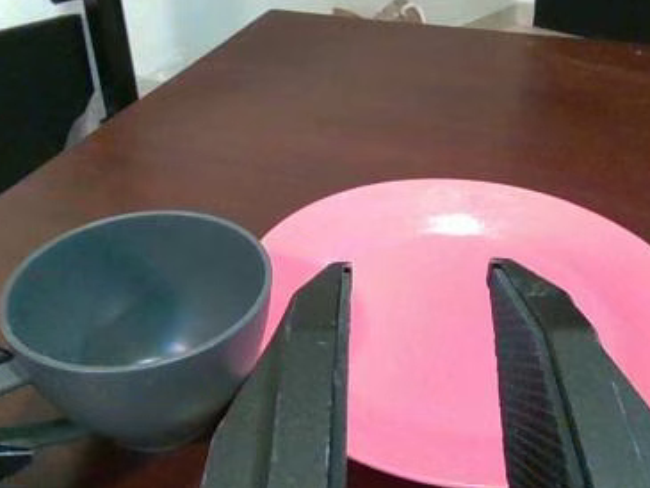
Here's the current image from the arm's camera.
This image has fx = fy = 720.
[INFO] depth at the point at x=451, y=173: 19 inches
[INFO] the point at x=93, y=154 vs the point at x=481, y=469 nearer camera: the point at x=481, y=469
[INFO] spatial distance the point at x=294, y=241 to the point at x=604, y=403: 12 inches
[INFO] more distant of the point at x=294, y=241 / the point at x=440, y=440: the point at x=294, y=241
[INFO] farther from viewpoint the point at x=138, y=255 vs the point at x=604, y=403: the point at x=138, y=255
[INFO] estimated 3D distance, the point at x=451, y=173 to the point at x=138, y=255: 10 inches
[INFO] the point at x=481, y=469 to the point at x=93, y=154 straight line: 14 inches
